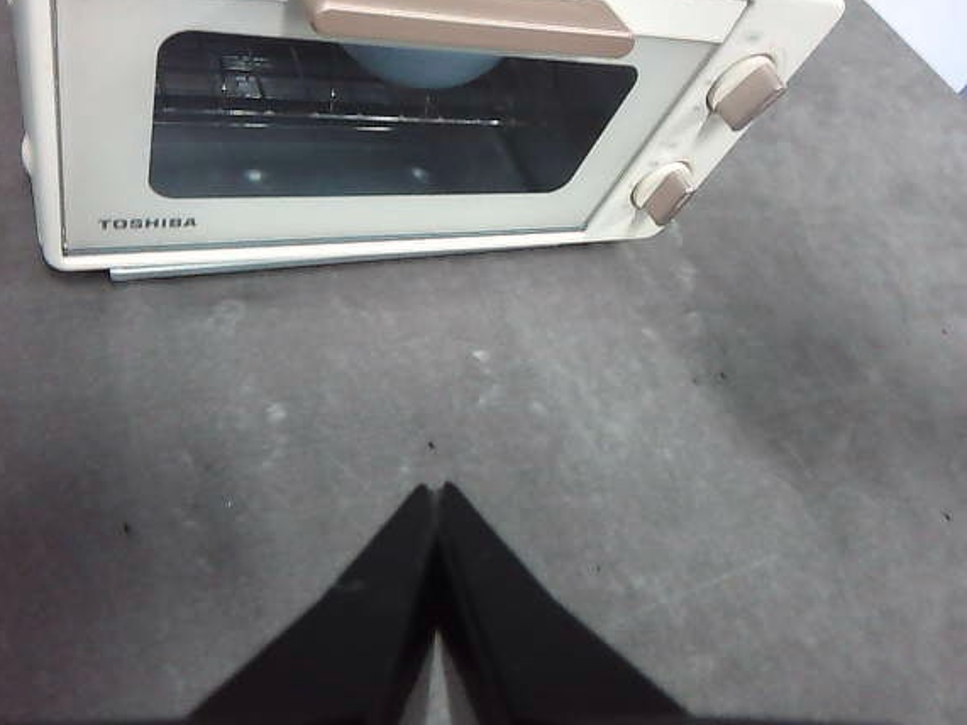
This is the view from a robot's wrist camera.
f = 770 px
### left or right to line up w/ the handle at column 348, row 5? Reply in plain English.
Relative to the end effector, the handle falls on the left.

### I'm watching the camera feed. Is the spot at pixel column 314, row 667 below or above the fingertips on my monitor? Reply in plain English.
The spot at pixel column 314, row 667 appears below the fingertips in the picture.

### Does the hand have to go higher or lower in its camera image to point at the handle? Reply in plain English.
Per the wrist feed, pointing the jaws at the handle needs a move up.

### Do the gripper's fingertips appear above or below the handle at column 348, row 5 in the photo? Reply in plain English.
In the photo, the gripper's fingertips are below the handle at column 348, row 5.

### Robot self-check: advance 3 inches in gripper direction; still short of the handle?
yes

